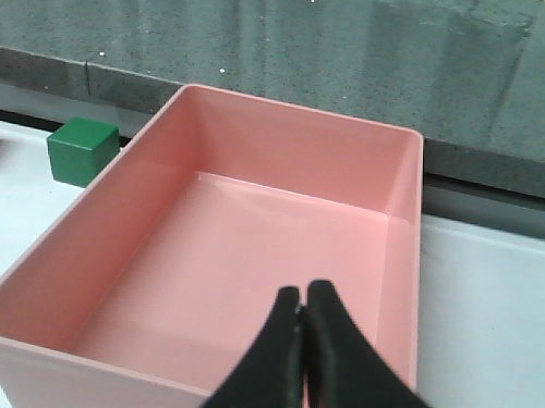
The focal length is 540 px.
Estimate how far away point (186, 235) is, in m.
0.497
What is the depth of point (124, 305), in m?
0.423
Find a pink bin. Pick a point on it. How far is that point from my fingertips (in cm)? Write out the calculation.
Where the fingertips would meet: pixel (315, 324), depth ≈ 11.7 cm
Pink bin: pixel (218, 245), depth ≈ 49.2 cm
Forward = object depth - fingertip depth = 49.2 - 11.7 = 37.5 cm
Right of the fingertips ≈ -7.9 cm
Down from the fingertips ≈ 3.0 cm
Distance = sqrt(forward^2 + right^2 + down^2) = sqrt(37.5^2 + (-7.9)^2 + 3.0^2) = 38.4 cm
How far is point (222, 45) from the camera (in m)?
0.646
